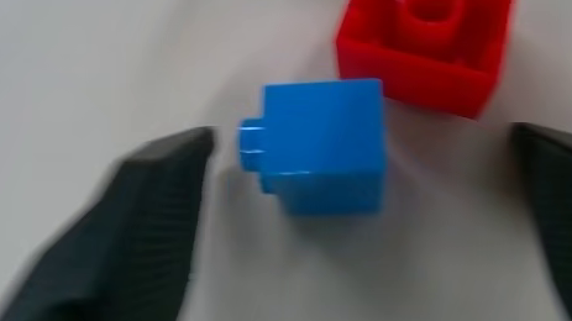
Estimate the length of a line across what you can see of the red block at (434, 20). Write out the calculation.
Actual size ≈ 3.1 cm
Edges: (348, 3), (507, 36)
Apparent size = √((507 − 348)² + (36 − 3)²) = 162 px
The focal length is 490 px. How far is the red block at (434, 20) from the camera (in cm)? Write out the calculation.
Distance = focal length × actual size / apparent size = 490 × 3.1 / 162 = 9.4 cm
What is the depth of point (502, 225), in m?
0.098
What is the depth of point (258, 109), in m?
0.114
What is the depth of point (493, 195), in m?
0.101
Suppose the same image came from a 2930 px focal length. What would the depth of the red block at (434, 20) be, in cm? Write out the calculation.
Distance = focal length × actual size / apparent size = 2930 × 3.1 / 162 = 56.1 cm
